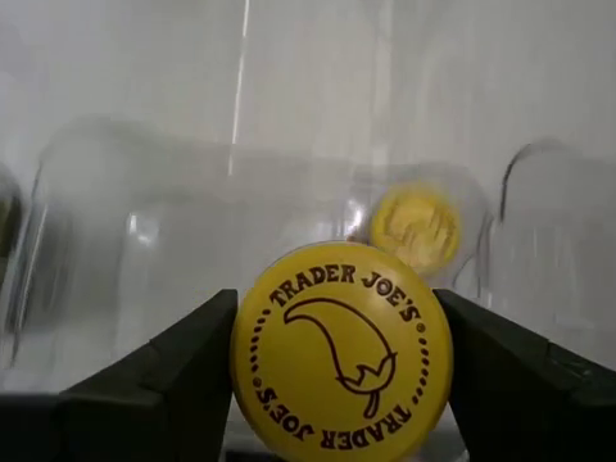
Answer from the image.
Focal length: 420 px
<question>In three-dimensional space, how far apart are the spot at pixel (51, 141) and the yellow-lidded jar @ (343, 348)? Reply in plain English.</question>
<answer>About 348 mm, straight-line.</answer>
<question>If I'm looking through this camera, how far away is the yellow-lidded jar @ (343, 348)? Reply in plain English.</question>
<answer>I'd estimate 85 mm.</answer>
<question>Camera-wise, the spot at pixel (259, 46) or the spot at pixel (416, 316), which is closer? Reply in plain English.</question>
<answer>The spot at pixel (416, 316) is closer.</answer>
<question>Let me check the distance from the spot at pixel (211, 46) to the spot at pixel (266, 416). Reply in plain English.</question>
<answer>Around 343 mm.</answer>
